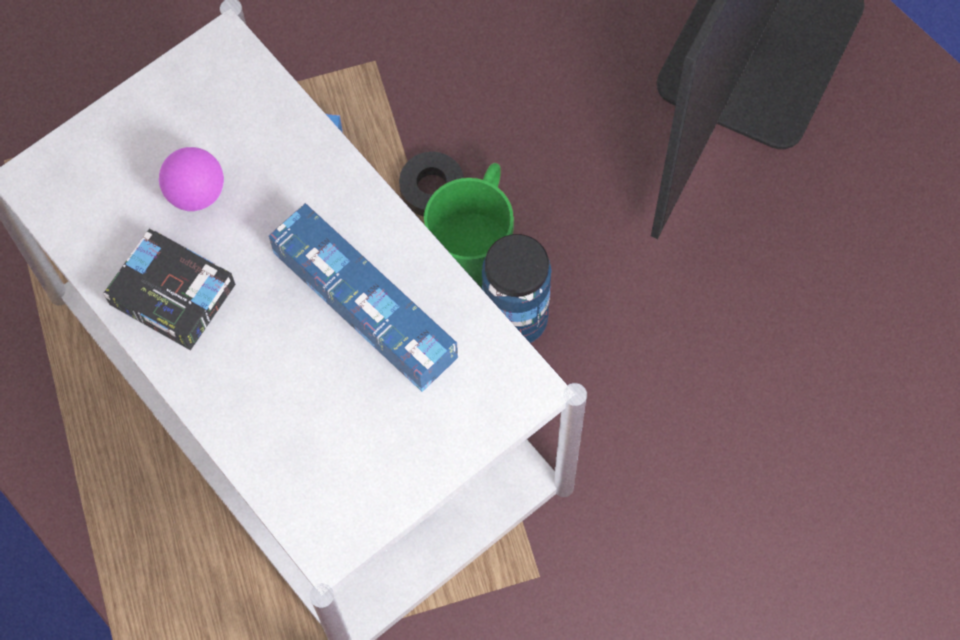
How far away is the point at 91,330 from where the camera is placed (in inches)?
72.64

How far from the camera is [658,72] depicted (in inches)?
77.48

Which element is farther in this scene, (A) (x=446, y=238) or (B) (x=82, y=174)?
(A) (x=446, y=238)

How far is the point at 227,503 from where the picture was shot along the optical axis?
1.777m

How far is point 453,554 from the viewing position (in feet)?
5.760

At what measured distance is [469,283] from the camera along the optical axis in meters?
1.568

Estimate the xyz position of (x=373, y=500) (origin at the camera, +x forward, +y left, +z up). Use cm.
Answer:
(149.8, 8.9, -15.1)

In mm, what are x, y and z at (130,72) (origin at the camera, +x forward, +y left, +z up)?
(1975, 385, 272)

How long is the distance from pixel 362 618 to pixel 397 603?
0.037 meters

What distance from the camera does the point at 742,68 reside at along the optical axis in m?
1.855

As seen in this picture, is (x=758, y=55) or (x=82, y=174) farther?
(x=758, y=55)

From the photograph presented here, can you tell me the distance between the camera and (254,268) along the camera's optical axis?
5.169 ft

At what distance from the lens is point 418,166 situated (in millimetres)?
1908

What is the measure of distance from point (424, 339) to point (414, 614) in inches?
14.43

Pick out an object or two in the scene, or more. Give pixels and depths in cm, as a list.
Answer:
- box [364,297]: 152.1 cm
- ball [191,179]: 154.8 cm

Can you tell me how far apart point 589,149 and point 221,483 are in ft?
1.746

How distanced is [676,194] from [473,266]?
0.216 meters

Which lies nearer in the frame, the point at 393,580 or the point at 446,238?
the point at 393,580
